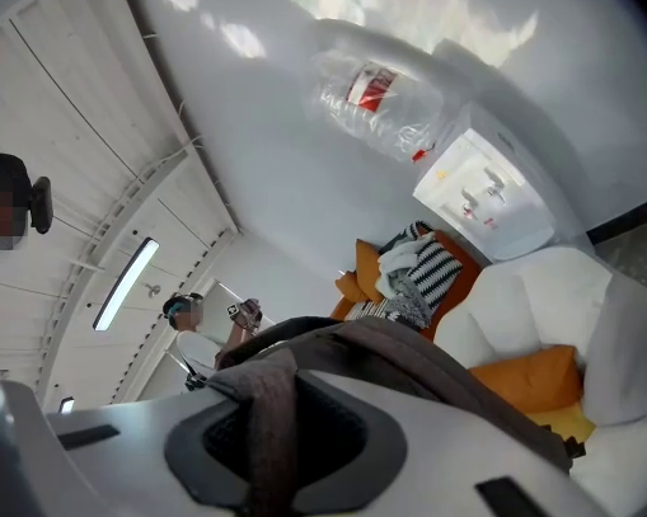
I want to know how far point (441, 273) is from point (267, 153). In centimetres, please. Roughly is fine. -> It comes to 139cm.
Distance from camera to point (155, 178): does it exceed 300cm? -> no
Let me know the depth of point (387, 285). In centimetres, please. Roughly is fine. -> Depth: 117cm.
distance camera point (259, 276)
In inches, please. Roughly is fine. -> The depth is 126in.
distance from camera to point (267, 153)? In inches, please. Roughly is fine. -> It's 52in away.
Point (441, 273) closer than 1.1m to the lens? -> yes
